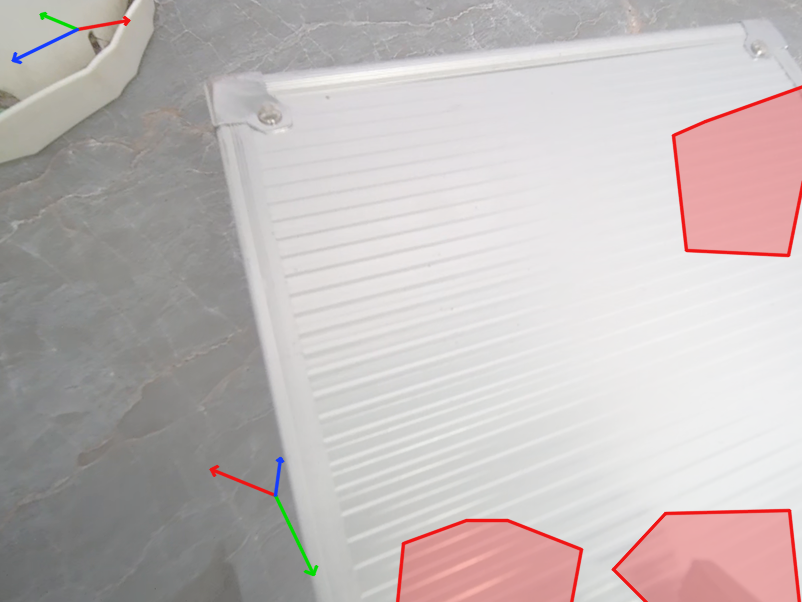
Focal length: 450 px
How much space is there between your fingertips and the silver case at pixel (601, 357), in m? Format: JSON {"estimate_m": 0.060}
